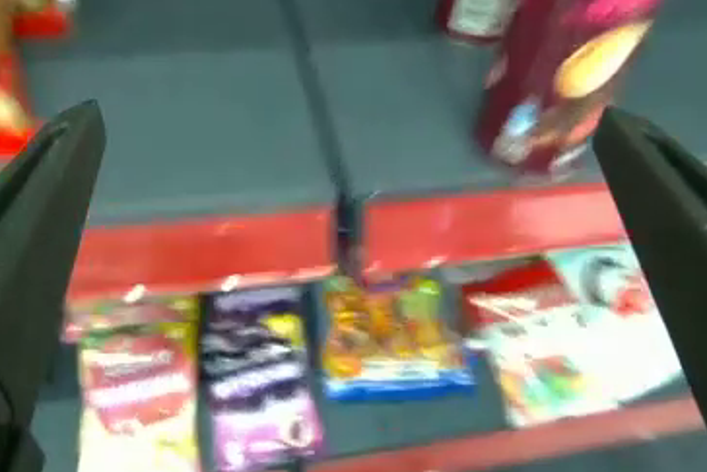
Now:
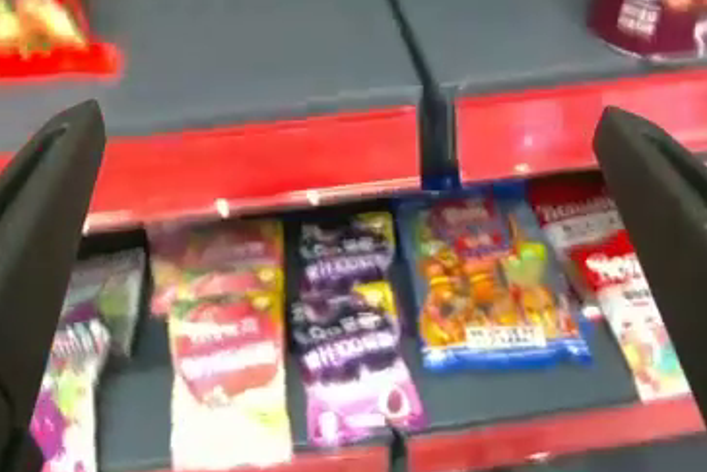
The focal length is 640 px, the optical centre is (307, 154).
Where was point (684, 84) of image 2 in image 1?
[544, 199]
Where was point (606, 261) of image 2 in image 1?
[493, 298]
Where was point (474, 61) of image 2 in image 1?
[380, 166]
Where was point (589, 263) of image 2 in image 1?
[476, 300]
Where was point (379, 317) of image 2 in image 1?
[286, 349]
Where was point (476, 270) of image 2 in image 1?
[377, 306]
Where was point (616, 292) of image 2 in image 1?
[496, 328]
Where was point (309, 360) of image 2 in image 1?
[218, 390]
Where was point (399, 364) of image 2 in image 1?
[303, 394]
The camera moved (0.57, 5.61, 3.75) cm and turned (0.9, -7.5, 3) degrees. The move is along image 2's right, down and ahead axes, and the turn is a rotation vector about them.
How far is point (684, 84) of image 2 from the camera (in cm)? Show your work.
In image 1: (544, 199)
Lens distortion: small
Without the rotation = (544, 199) rotated by (-0.9, 7.5, -3) degrees = (648, 197)
Parallax in y = 197 - 84 = 113 px
Pixels from centre = 197 - 154 = 43 px
Depth = (focal length * move down - pixels from centre * move ahead) / parallax = (640 * 5.61 - 43 * 3.75) / 113 = (3590.4 - 161.25) / 113 = 3429.15 / 113 = 30.3 cm
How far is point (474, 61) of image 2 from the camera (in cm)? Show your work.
In image 1: (380, 166)
Lens distortion: small
Without the rotation = (380, 166) rotated by (-0.9, 7.5, -3) degrees = (467, 170)
Parallax in y = 170 - 61 = 109 px
Pixels from centre = 170 - 154 = 16 px
Depth = (focal length * move down - pixels from centre * move ahead) / parallax = (640 * 5.61 - 16 * 3.75) / 109 = (3590.4 - 60) / 109 = 3530.4 / 109 = 32.4 cm
